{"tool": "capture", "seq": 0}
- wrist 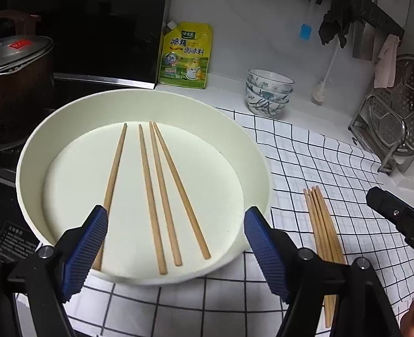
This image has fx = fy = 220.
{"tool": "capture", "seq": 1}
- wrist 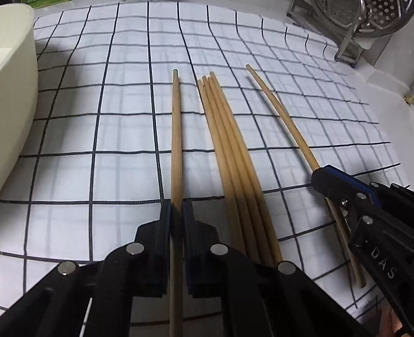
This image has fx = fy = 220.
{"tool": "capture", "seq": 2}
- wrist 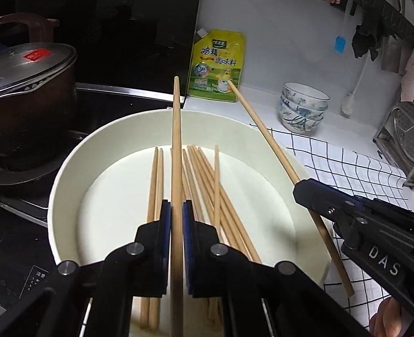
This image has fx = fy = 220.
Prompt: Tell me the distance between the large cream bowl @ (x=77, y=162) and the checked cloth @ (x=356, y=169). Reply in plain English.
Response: I'd say 55.6 centimeters.

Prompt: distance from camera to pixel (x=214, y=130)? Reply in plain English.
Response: About 32.3 centimeters.

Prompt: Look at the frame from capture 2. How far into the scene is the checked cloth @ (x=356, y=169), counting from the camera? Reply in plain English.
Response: Around 44.3 centimeters.

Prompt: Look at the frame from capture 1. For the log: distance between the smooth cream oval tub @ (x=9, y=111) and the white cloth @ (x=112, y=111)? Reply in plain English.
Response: I get 9.0 centimeters.

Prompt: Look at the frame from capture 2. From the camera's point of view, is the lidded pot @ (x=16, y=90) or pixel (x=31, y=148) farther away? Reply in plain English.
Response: The farther one is pixel (x=31, y=148).

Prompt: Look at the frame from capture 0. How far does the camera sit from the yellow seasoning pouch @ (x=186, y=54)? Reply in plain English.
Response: 51.1 centimeters, roughly.

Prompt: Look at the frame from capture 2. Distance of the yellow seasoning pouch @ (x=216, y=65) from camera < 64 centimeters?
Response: Yes

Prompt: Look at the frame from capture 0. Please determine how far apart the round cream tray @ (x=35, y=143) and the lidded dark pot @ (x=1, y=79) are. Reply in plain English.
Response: 10.7 centimeters or so.

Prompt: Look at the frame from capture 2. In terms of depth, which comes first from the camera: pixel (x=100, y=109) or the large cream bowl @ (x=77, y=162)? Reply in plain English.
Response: Going with the large cream bowl @ (x=77, y=162).

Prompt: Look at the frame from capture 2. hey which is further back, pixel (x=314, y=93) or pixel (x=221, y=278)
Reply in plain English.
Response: Pixel (x=314, y=93) sits farther back.

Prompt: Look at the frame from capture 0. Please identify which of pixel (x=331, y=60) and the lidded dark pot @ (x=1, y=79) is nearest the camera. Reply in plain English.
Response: That would be the lidded dark pot @ (x=1, y=79).

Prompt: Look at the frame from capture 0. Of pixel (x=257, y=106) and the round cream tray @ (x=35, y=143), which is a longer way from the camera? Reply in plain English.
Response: Pixel (x=257, y=106) sits farther back.

